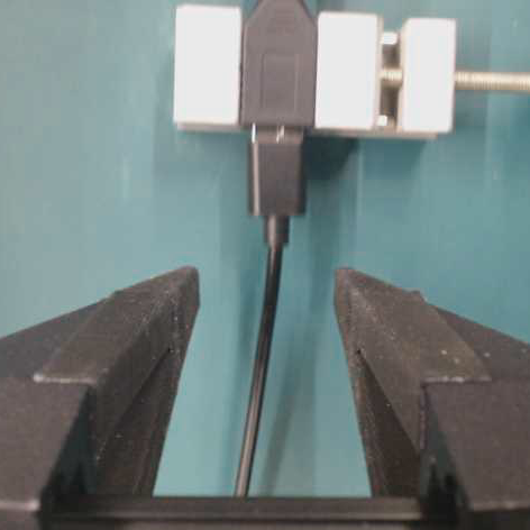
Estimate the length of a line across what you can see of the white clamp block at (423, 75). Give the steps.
True span ≈ 1.1 cm
Opposite edges: (404, 75), (454, 77)
Span in the image = sqrt((454 - 404)^2 + (77 - 75)^2) = 50 px
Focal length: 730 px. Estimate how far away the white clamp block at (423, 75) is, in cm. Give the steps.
Depth = focal length * true span / span in the image = 730 * 1.1 / 50 = 16.1 cm
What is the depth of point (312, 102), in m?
0.156
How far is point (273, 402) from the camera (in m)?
0.188
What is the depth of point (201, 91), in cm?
15.5
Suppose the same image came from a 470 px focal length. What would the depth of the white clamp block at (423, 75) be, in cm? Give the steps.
Depth = focal length * true span / span in the image = 470 * 1.1 / 50 = 10.3 cm
